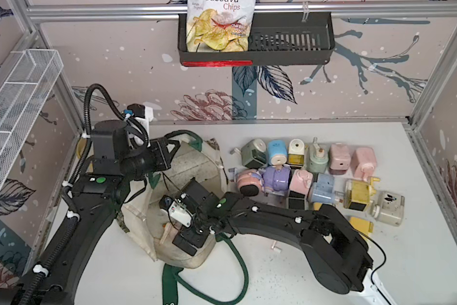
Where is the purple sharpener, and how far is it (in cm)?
(279, 179), 101.2 cm
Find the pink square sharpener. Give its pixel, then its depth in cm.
(365, 160), 103.2 cm
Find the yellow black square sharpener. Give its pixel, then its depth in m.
(356, 194), 0.992 m
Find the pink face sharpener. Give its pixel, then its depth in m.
(248, 181), 0.996 m
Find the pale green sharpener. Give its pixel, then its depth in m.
(318, 162), 1.046 m
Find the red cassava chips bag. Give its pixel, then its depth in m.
(221, 8), 0.863 m
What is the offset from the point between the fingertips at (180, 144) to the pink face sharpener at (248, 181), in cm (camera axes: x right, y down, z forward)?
16.8, 10.2, 17.7
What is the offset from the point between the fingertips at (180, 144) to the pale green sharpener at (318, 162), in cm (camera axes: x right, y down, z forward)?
37.7, 5.1, 22.8
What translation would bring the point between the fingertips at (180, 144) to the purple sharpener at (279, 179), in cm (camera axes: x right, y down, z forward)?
25.8, 9.7, 19.3
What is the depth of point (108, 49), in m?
1.06
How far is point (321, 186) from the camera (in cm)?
99.7
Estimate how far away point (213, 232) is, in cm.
72.4
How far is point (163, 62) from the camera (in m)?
1.10
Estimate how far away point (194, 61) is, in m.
0.93
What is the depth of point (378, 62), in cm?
111.5
